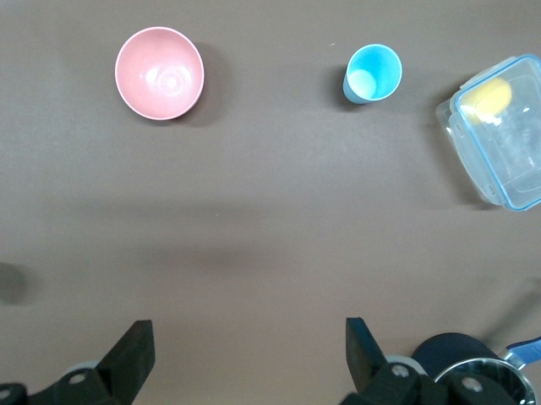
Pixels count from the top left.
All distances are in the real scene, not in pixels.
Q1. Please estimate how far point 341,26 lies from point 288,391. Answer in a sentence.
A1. From point 341,26 to point 288,391 it is 64.6cm.

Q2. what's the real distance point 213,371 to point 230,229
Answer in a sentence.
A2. Measured in 3D, the distance from point 213,371 to point 230,229 is 26.9cm.

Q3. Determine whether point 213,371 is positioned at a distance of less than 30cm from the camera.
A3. no

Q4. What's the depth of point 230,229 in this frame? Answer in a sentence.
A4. The image puts point 230,229 at a depth of 56.7cm.

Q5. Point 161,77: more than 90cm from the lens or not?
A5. no

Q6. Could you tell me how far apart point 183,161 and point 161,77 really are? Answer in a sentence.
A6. The distance from point 183,161 to point 161,77 is 14.0cm.

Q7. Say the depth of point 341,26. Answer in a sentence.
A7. Relative to the camera, point 341,26 sits at a depth of 52.5cm.

